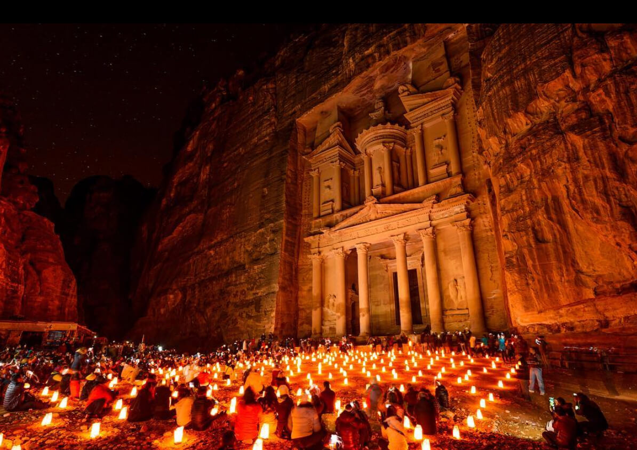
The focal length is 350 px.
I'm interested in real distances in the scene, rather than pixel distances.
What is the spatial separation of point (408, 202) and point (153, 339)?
1155 inches

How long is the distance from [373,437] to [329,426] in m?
1.03

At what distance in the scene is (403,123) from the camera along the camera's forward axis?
30578 mm

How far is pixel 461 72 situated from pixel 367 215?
12998 millimetres

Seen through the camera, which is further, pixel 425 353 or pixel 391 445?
pixel 425 353

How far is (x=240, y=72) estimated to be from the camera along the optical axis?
43344 millimetres

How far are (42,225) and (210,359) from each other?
83.4 ft

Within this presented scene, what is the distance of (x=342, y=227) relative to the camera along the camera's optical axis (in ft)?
94.0

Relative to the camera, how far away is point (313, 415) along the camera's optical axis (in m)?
5.98

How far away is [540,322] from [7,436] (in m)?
15.7

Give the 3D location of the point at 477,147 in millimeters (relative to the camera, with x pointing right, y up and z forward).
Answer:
(9687, 4689, 21109)

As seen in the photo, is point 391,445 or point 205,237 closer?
point 391,445

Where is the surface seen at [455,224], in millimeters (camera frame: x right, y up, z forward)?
(9070, 53, 23000)

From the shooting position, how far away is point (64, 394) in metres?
10.9

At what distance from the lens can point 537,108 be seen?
560 inches

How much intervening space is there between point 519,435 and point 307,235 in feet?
83.0

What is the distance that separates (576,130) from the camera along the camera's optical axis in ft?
40.2

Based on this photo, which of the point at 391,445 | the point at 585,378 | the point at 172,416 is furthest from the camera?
the point at 585,378

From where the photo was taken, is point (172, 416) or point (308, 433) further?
point (172, 416)

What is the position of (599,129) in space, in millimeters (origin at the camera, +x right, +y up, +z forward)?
(9460, 3207, 11688)

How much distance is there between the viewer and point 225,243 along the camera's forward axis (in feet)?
111

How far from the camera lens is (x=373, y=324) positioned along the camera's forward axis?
2872cm

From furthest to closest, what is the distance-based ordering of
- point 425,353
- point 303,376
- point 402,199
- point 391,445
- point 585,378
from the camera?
point 402,199
point 425,353
point 303,376
point 585,378
point 391,445
